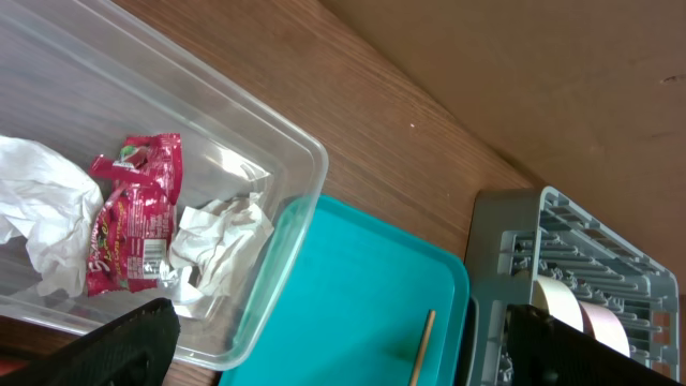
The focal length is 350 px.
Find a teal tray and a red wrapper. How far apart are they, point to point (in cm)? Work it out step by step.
Teal tray: at (372, 277), depth ≈ 42.7 cm
Red wrapper: at (134, 228), depth ≈ 28.6 cm
Difference across the image ≈ 22.0 cm
Depth difference = 42.7 - 28.6 = 14.1 cm
Straight-line distance = √(difference across the image² + depth difference²) = √(22.0² + 14.1²) = 26.1 cm
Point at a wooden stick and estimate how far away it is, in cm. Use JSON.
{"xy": [432, 312], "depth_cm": 46.7}
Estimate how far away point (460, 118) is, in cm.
54.2
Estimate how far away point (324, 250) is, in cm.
39.7
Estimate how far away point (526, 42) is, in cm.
38.2
